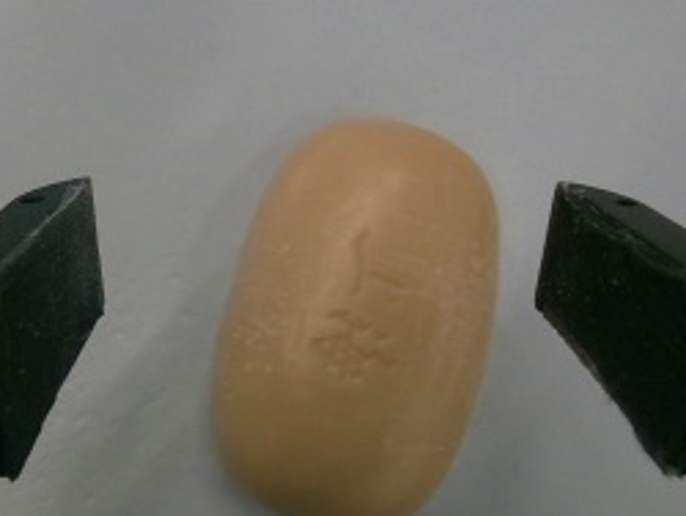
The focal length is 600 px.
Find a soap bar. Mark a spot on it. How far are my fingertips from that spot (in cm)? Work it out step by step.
Where the fingertips would meet: pixel (309, 205), depth ≈ 10.8 cm
Soap bar: pixel (358, 325), depth ≈ 12.4 cm
Forward = object depth − fingertip depth = 12.4 − 10.8 = 1.6 cm
Right of the fingertips ≈ 1.1 cm
Down from the fingertips ≈ 2.4 cm
Straight-line distance = √(forward² + right² + down²) = √(1.6² + 1.1² + 2.4²) = 3.1 cm
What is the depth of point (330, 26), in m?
0.167
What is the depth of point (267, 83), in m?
0.164
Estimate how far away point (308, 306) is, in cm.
12.6
